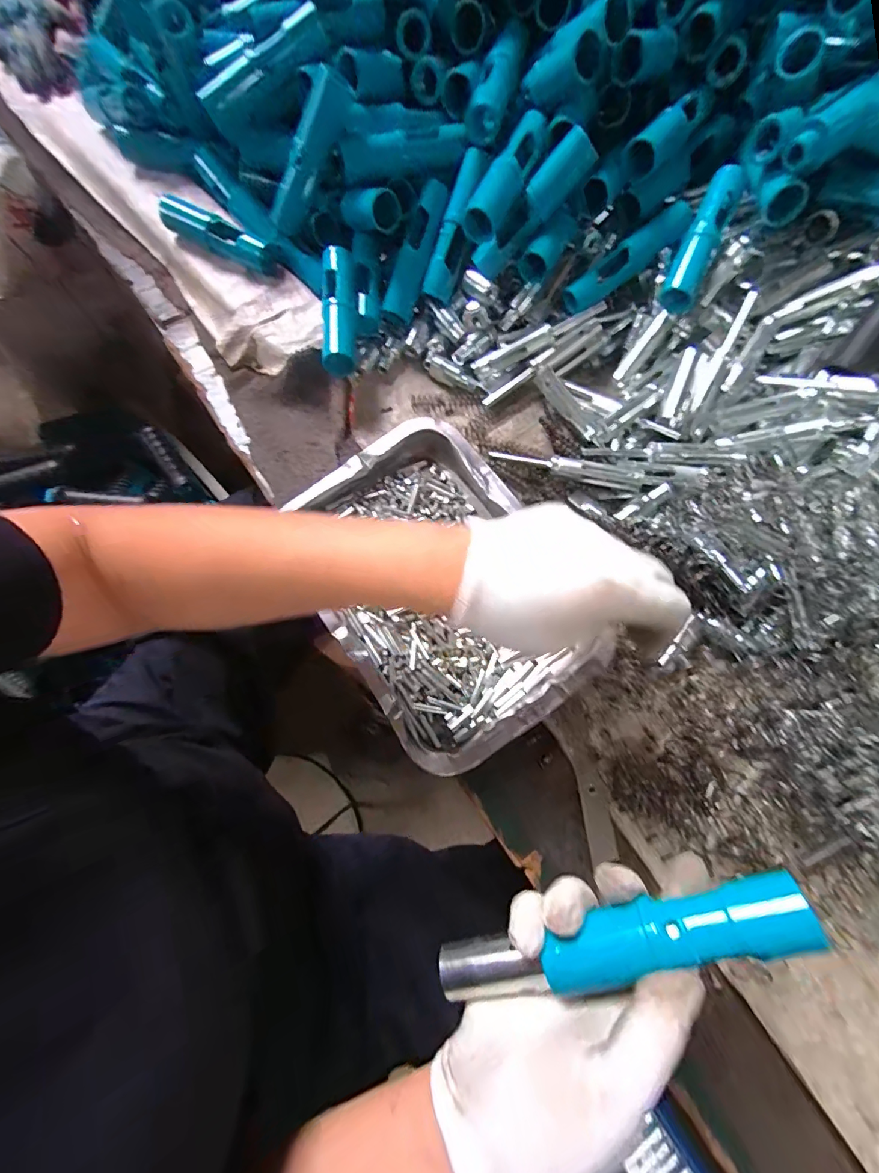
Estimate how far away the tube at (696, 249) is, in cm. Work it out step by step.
Endpoints: (738, 165), (669, 314)
Real span ≈ 14.8 cm
Span in the image = sqrt((738 - 669)^2 + (314 - 165)^2) = 164 px
Focal length ≈ 440 px
Depth = focal length * real span / span in the image = 440 * 14.8 / 164 = 39.7 cm
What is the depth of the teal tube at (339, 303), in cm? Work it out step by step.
Endpoints: (339, 246), (339, 378)
Real span ≈ 12.3 cm
Span in the image = 378 - 246 = 132 px
Depth = focal length * real span / span in the image = 440 * 12.3 / 132 = 41.0 cm
